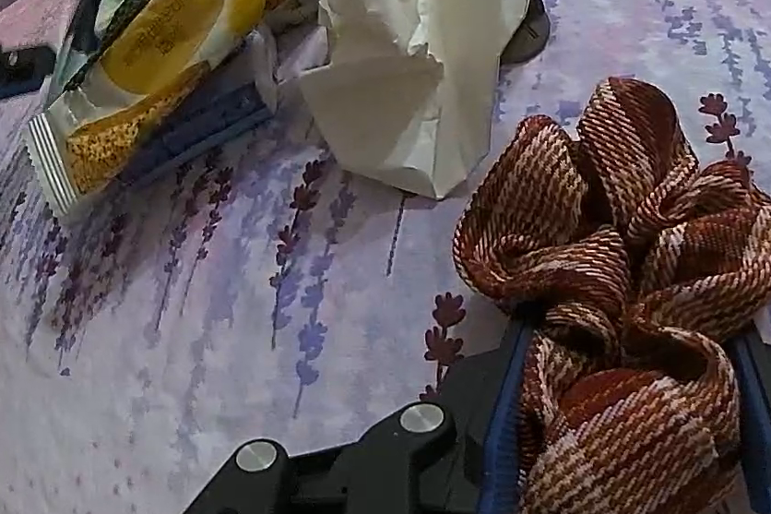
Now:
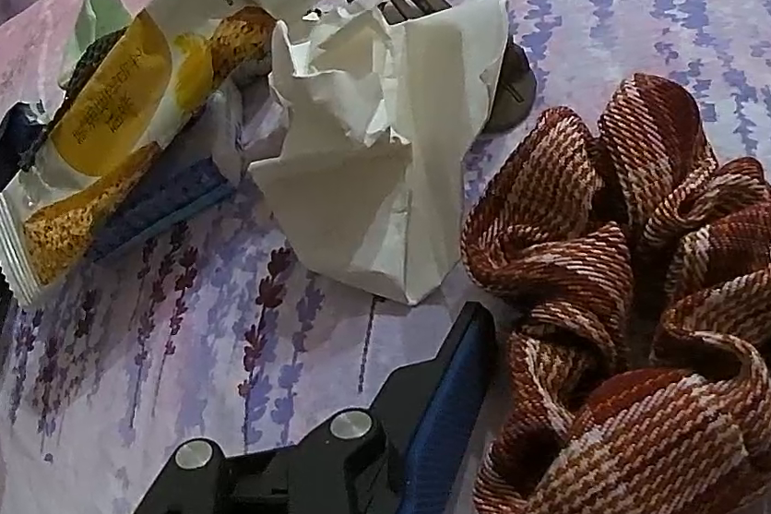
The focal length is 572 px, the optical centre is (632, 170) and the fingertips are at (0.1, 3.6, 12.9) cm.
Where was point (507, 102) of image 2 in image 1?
[524, 39]
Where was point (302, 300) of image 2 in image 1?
[335, 202]
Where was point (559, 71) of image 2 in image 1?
[568, 16]
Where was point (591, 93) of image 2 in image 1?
[595, 34]
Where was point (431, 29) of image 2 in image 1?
out of view
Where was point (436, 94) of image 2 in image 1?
[466, 24]
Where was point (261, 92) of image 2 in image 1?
[294, 38]
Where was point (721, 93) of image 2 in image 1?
[711, 33]
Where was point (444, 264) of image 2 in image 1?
[469, 162]
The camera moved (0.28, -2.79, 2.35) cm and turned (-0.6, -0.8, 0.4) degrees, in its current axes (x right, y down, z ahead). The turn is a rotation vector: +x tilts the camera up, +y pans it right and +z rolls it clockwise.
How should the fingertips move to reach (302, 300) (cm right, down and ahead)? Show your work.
Match in image 1: (335, 202)
Lens distortion: too large to triangulate
Depth by eye ~ 13.8 cm
Right of the camera ~ -9.3 cm
Down from the camera ~ 3.6 cm
Offset = (right, down, depth) - fingertips = (-9.3, 3.6, 13.8) - (0.1, 3.6, 12.9) = (-9.4, 0.0, 0.9) cm
Between the fingers? no
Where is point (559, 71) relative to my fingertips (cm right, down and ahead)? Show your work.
Match in image 1: (568, 16)
Lens distortion: small
Without the rotation = (568, 16) rotated by (0.6, 0.8, -0.4) degrees = (575, 10)
Shift in y = 10 - 71 = -61 px
Pixels from centre = 10 - 170 = -160 px
Depth = (focal length * move down - pixels from centre * move ahead) / shift = (572 * (-2.79) - (-160) * 2.35) / (-61) = (-1595.88 - (-376)) / (-61) = -1219.88 / (-61) = 20.0 cm
Right of the camera = (x - centre x) * depth / focal length = (559 - 632) * 20.0 / 572 = -2.6 cm
Down from the camera = (y - centre y) * depth / focal length = (71 - 170) * 20.0 / 572 = -3.5 cm
Offset = (right, down, depth) - fingertips = (-2.6, -3.5, 20.0) - (0.1, 3.6, 12.9) = (-2.7, -7.1, 7.1) cm
Between the fingers? no
